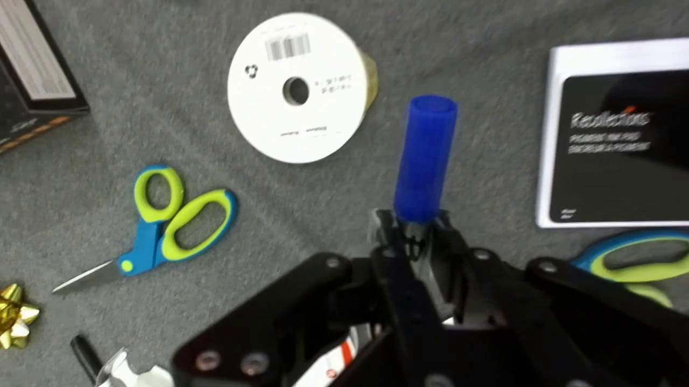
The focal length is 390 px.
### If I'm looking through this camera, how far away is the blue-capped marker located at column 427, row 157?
It's roughly 14.6 centimeters from the lens.

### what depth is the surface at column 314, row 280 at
Roughly 11.1 centimeters.

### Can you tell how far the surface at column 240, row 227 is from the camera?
Somewhere near 33.3 centimeters.

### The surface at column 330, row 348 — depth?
It's roughly 12.0 centimeters from the lens.

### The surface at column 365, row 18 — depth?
That's 27.7 centimeters.

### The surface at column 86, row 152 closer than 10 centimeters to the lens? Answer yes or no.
no

